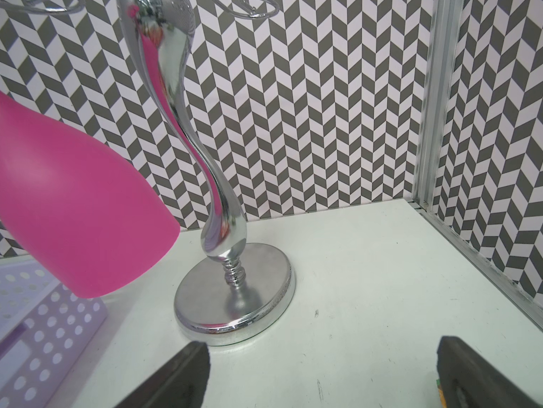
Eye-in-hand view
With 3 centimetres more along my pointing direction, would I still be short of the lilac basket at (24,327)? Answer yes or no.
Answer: yes
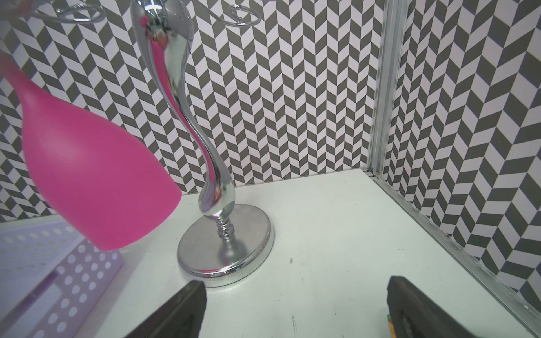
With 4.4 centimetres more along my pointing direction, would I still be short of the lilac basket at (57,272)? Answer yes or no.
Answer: yes
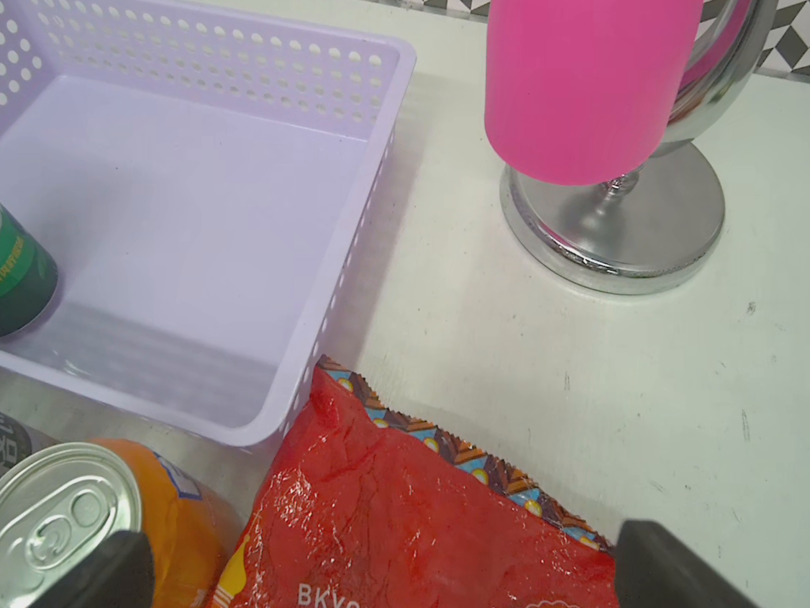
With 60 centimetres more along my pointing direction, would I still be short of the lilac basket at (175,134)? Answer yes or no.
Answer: no
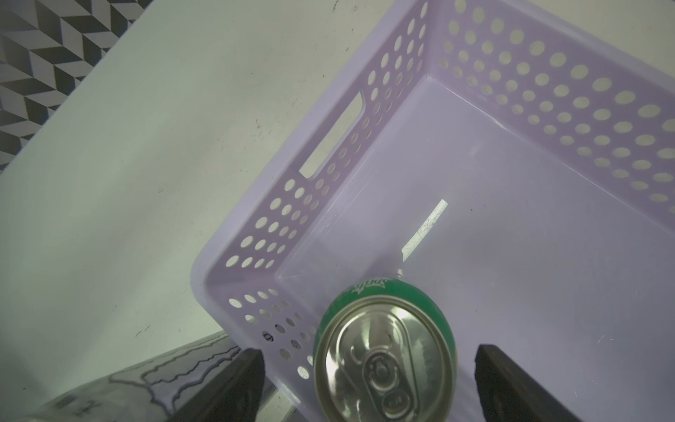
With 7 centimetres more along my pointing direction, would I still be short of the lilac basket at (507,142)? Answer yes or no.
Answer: yes
